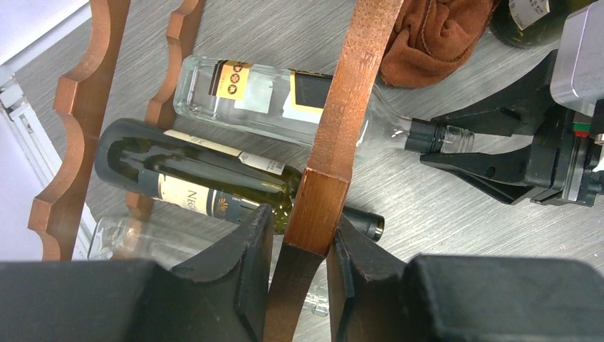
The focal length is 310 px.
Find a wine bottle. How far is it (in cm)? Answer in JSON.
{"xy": [169, 165], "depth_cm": 29.4}
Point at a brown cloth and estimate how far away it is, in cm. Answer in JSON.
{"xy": [441, 25], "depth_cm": 29.6}
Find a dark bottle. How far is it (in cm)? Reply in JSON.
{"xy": [527, 21], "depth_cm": 27.4}
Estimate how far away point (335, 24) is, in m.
0.343
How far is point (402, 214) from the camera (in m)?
0.350
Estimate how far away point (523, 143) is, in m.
0.326
